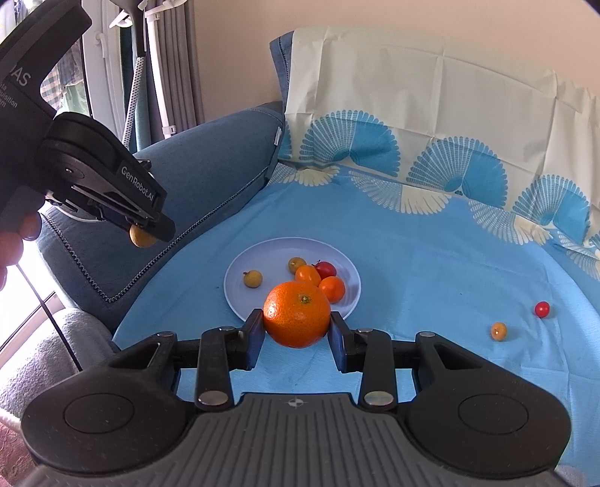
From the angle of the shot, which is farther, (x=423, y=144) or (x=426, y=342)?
(x=423, y=144)

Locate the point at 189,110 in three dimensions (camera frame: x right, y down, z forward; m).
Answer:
(-0.430, -0.567, 0.966)

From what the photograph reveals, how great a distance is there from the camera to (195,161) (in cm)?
48.8

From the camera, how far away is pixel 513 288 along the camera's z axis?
0.403 meters

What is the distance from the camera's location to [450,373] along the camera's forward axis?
0.205ft

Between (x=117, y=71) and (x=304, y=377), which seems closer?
(x=304, y=377)

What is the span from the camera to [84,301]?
0.299m

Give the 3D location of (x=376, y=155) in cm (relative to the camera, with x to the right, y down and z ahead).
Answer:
(20.0, -24.4, 66.1)

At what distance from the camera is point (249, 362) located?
0.096 meters

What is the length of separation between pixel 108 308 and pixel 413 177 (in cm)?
69.6

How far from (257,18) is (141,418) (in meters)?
1.083

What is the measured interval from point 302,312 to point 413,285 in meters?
0.354

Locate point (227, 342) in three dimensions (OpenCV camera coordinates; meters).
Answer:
(-0.025, 0.032, 0.095)

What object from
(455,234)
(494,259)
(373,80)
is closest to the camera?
(494,259)

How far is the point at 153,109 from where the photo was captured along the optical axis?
0.791 meters

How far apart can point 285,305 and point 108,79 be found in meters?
1.226

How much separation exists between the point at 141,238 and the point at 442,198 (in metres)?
0.624

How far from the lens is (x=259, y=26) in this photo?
28.80 inches

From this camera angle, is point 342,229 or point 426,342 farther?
point 342,229

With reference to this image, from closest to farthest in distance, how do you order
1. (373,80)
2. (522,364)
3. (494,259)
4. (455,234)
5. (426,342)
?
1. (426,342)
2. (522,364)
3. (494,259)
4. (455,234)
5. (373,80)

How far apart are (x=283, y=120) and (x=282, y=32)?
364 mm

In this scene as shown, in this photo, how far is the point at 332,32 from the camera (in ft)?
1.852

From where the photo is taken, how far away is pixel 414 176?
64.5 centimetres
